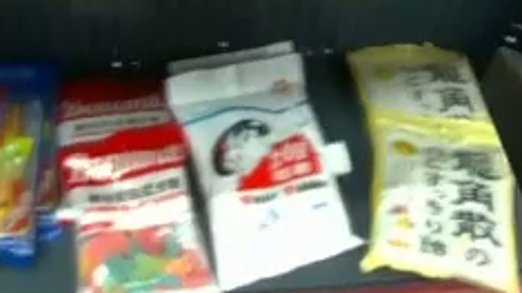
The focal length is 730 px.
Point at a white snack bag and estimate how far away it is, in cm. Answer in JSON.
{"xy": [261, 154], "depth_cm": 68.1}
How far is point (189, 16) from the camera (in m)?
0.78
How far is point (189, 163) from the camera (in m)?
0.69
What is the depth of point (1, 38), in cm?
77.6
